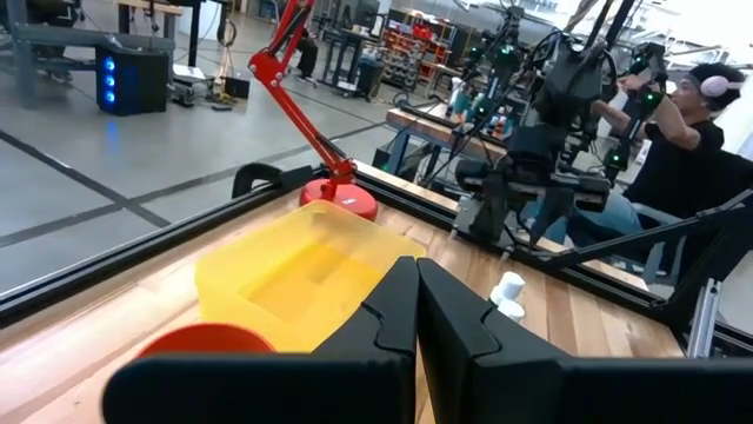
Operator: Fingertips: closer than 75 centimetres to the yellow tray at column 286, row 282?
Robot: yes
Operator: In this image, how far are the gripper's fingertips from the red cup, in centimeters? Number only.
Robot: 20.1
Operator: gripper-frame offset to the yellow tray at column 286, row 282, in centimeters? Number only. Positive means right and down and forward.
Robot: (-13.2, 19.6, 34.1)
